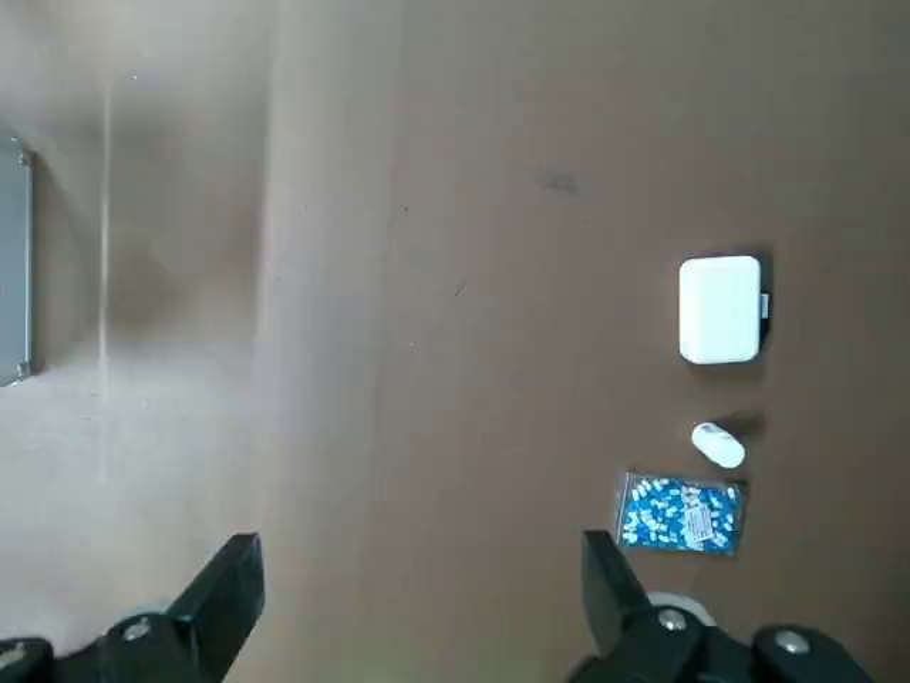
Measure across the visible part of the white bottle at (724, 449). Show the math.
Real span ≈ 5.9 cm
Edge pixels: (694, 429), (742, 461)
Span in pixels = √((742 − 694)² + (461 − 429)²) = 58 px
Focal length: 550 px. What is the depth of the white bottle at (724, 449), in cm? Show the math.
Distance from the camera = focal length × real span / span in pixels = 550 × 5.9 / 58 = 55.9 cm
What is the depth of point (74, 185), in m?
0.564
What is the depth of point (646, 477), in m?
0.612
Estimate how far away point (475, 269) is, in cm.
57.8
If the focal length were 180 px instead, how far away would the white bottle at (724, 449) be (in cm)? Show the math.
Distance from the camera = focal length × real span / span in pixels = 180 × 5.9 / 58 = 18.3 cm
